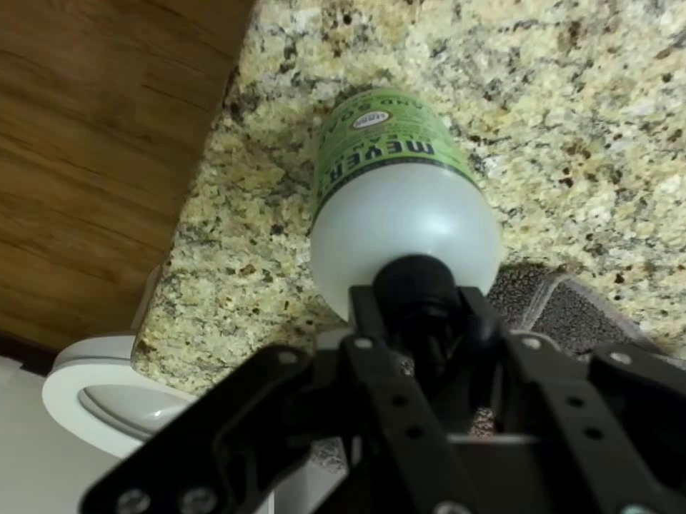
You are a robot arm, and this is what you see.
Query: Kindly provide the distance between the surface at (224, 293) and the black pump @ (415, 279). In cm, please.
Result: about 21 cm
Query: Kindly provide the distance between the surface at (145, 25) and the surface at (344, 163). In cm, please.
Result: about 110 cm
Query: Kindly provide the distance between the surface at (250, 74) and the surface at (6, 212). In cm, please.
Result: about 145 cm
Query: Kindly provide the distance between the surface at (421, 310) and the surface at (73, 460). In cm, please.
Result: about 140 cm
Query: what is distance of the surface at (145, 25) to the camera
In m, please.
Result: about 1.11 m
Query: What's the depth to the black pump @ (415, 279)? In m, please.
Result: about 0.17 m
